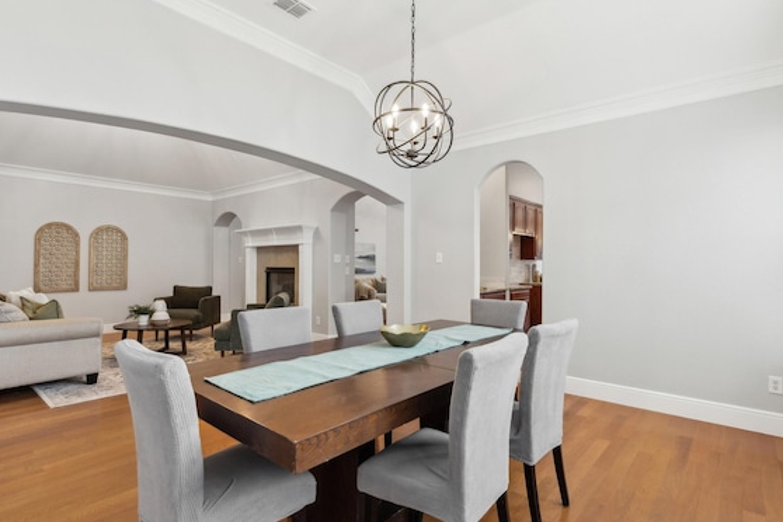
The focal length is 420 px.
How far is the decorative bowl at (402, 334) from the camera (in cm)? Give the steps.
Edge pixels: (380, 331), (429, 330)
Actual size ≈ 26.8 cm
Size in pixels = √((429 - 380)² + (331 - 330)²) = 49 px
Depth = focal length · actual size / size in pixels = 420 · 26.8 / 49 = 229.7 cm
